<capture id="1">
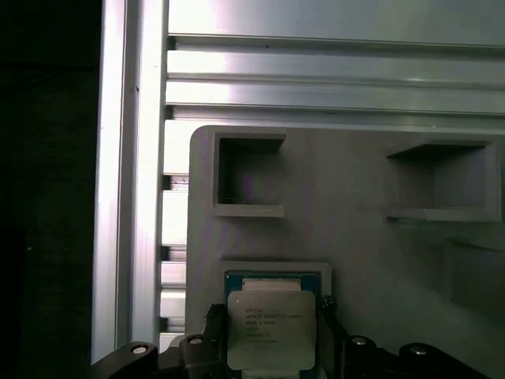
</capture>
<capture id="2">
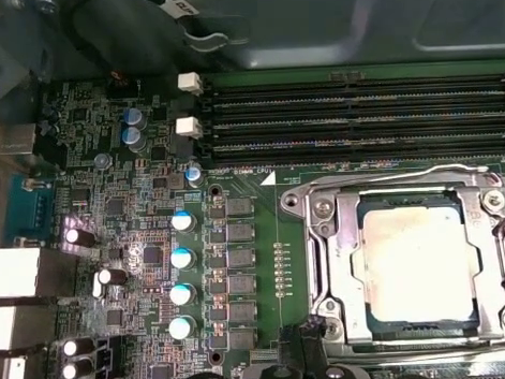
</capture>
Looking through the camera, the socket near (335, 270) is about 16.7 centimetres away.
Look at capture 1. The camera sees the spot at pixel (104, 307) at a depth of 17.4 centimetres.
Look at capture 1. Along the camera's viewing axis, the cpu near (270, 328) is 14.9 centimetres out.
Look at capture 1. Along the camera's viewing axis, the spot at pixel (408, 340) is 17.1 centimetres out.
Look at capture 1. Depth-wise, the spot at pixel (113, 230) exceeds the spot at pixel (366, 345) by 6.3 centimetres.
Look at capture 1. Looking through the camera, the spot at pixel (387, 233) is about 17.1 centimetres away.
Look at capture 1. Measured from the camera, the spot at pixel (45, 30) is 101.5 centimetres away.
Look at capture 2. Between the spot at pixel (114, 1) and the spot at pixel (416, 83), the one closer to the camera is the spot at pixel (114, 1).
